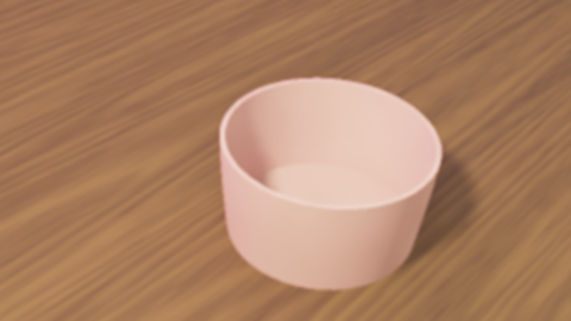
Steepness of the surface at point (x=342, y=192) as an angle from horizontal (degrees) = 0
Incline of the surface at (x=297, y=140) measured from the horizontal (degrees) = 84
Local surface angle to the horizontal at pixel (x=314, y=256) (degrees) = 84
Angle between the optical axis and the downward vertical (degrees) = 53
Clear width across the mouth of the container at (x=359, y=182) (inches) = 3
